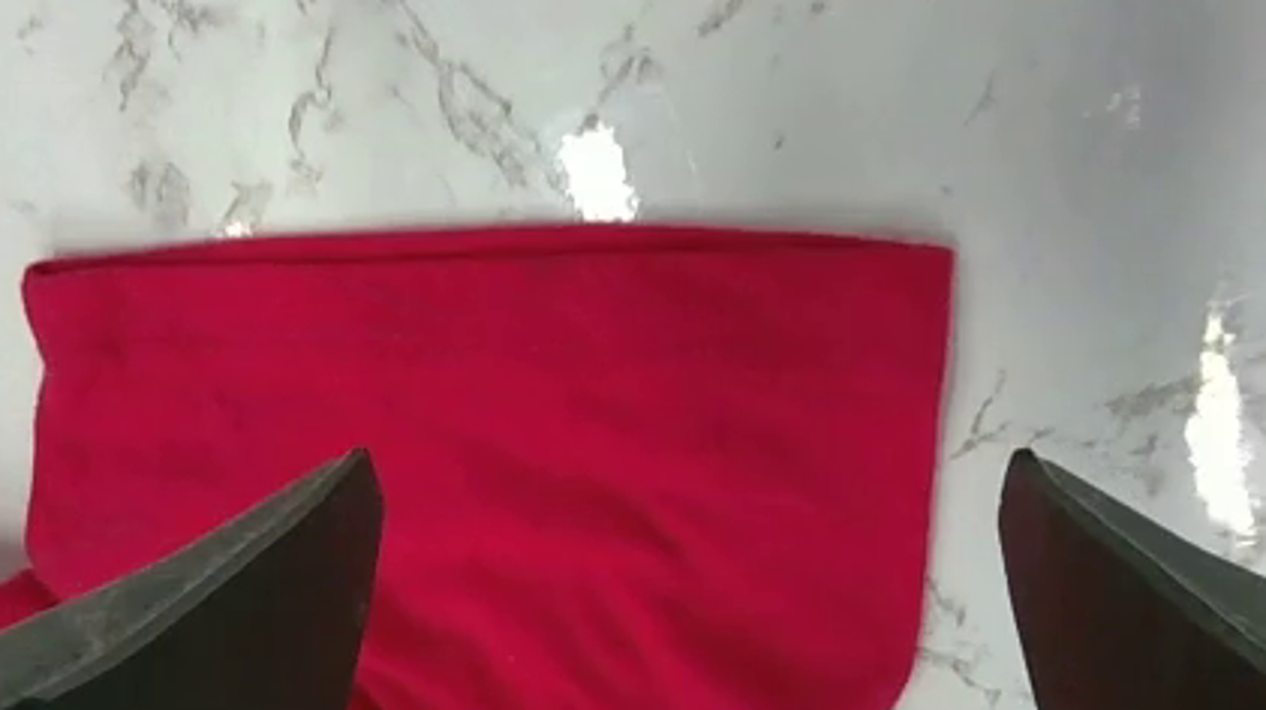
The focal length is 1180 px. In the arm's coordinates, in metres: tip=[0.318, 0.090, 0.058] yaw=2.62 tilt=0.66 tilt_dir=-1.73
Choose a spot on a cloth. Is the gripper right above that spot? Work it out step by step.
Cloth: at (651, 440)
Going straight down, the gripper lands at: (762, 386)
Error right in the image ≈ -0.020 m
Error up in the image ≈ -0.011 m
Image right, in the arm's axes = (cos(yaw), sin(yaw)) = (cos(2.62), sin(2.62)) = (-0.867, 0.498)
Image up, in the arm's axes = (-sin(yaw), cos(yaw)) = (-0.498, -0.867)
Move = error right * image right + error up * image up = -0.020 * (-0.867, 0.498) + (-0.011) * (-0.498, -0.867) = (0.023, 0.000) m
New position = tip + move = (0.318, 0.090) + (0.023, 0.000) = (0.341, 0.090) m
Length of the move = sqrt(0.023^2 + 0.000^2) = 0.023 m
Lined up (within 0.02 m)? 0.023 >= 0.02, so no
